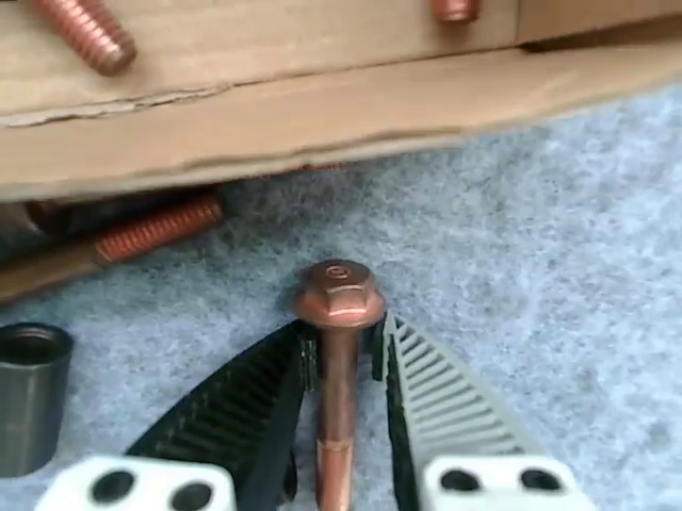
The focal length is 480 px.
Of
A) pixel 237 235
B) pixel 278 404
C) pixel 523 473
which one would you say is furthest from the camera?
pixel 237 235

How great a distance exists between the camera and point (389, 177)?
0.405ft

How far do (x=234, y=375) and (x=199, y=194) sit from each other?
4.3 cm

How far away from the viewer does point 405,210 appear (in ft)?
0.417

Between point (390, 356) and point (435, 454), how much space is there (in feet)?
0.091

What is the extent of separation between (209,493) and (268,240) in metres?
0.068

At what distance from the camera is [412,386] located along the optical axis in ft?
0.323

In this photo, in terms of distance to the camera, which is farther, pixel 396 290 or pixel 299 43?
pixel 396 290

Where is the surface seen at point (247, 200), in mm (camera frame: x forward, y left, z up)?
(124, 22, 13)

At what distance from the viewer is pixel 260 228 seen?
0.127 metres

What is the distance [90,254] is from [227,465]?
6.3 centimetres

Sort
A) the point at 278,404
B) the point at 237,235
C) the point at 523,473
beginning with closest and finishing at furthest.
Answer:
1. the point at 523,473
2. the point at 278,404
3. the point at 237,235

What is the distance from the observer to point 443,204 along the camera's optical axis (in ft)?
0.415

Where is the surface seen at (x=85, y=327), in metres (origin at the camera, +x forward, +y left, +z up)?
(0.135, 0.069, -0.022)

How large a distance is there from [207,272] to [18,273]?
0.044 meters

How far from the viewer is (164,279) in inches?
5.14

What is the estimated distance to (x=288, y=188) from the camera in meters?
0.123

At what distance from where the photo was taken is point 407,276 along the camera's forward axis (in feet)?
0.440

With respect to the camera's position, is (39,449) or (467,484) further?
(39,449)

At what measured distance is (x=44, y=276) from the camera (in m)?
0.116

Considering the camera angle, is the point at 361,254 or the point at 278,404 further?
the point at 361,254

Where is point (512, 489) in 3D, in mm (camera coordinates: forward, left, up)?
(72, -27, -36)

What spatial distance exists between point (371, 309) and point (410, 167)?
1.54 inches
